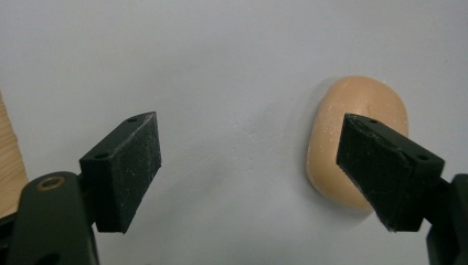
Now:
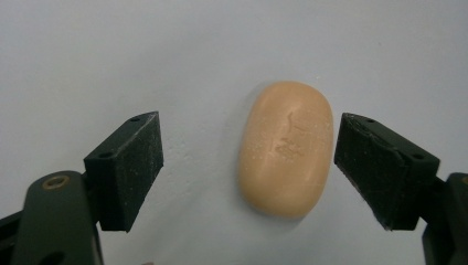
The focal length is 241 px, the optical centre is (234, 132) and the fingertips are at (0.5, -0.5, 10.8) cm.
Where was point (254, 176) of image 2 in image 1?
[330, 158]
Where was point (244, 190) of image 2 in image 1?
[316, 173]
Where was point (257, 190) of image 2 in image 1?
[332, 174]
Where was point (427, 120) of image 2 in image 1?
out of view
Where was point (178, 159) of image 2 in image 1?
[242, 135]
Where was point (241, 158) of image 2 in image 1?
[313, 142]
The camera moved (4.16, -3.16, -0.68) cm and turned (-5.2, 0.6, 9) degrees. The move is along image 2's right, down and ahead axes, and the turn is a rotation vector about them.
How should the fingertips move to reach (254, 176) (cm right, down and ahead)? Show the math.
Same point in image 1: (330, 158)
Lens distortion: small
With the camera's turn undone = (330, 158) rotated by (5.2, -0.6, -9) degrees = (328, 121)
Parallax in x = 328 - 254 = 74 px
Pixels from centre = 328 - 234 = 94 px
Depth = (focal length * move right - pixels from centre * move ahead) / parallax = (241 * 4.16 - 94 * (-0.68)) / 74 = (1002.56 - (-63.92)) / 74 = 1066.48 / 74 = 14.4 cm
Right of the camera = (x - centre x) * depth / focal length = (254 - 234) * 14.4 / 241 = 1.2 cm
Down from the camera = (y - centre y) * depth / focal length = (176 - 132) * 14.4 / 241 = 2.6 cm
From the fingertips = (right, down, depth) - fingertips = (1.2, 2.6, 14.4) - (0.5, -0.5, 10.8) = (0.7, 3.1, 3.6) cm
Would closing now pinch that exact spot? no
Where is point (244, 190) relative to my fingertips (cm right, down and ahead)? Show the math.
Same point in image 1: (316, 173)
Lens distortion: small
With the camera's turn undone = (316, 173) rotated by (5.2, -0.6, -9) degrees = (316, 138)
Parallax in x = 316 - 244 = 72 px
Pixels from centre = 316 - 234 = 82 px
Depth = (focal length * move right - pixels from centre * move ahead) / parallax = (241 * 4.16 - 82 * (-0.68)) / 72 = (1002.56 - (-55.76)) / 72 = 1058.32 / 72 = 14.7 cm
Right of the camera = (x - centre x) * depth / focal length = (244 - 234) * 14.7 / 241 = 0.6 cm
Down from the camera = (y - centre y) * depth / focal length = (190 - 132) * 14.7 / 241 = 3.5 cm
From the fingertips = (right, down, depth) - fingertips = (0.6, 3.5, 14.7) - (0.5, -0.5, 10.8) = (0.1, 4.0, 3.9) cm
Would closing now pinch that exact spot? no
